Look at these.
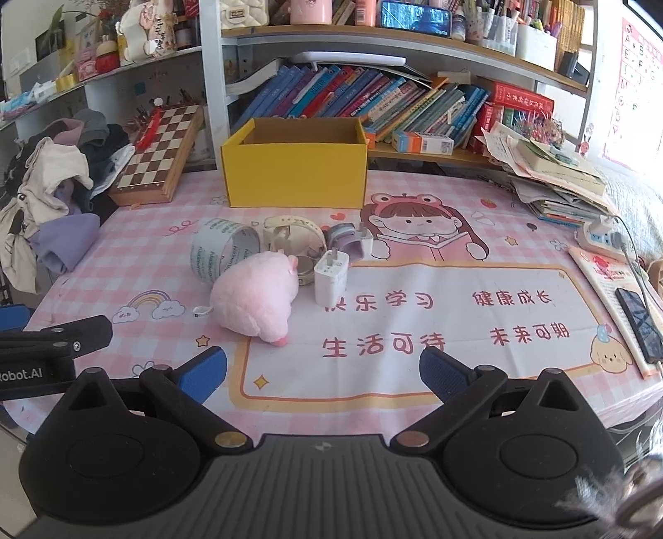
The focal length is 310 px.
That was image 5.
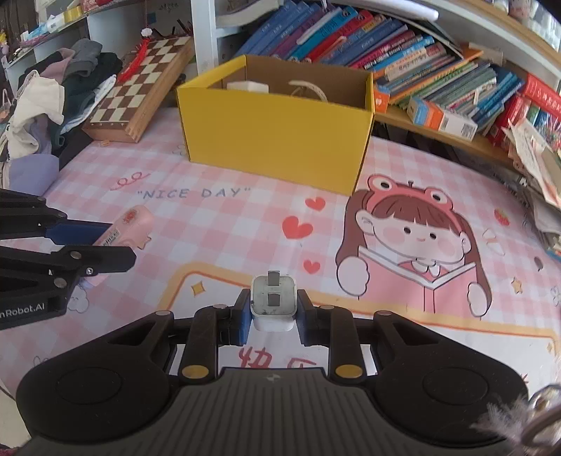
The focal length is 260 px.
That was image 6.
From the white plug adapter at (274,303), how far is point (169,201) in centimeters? 23.9
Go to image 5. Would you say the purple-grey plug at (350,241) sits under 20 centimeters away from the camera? no
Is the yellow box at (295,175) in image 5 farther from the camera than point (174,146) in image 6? yes
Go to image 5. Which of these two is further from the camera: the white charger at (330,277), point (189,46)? point (189,46)
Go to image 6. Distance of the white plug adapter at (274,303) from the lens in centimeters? 13.0
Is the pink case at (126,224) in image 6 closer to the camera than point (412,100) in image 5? yes
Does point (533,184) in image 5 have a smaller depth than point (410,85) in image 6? no
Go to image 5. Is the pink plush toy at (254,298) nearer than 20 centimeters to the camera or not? no
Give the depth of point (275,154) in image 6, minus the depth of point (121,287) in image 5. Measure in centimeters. -6.4
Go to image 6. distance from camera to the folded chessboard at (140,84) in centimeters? 40.0
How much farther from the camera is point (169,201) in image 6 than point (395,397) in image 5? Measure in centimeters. 4.6
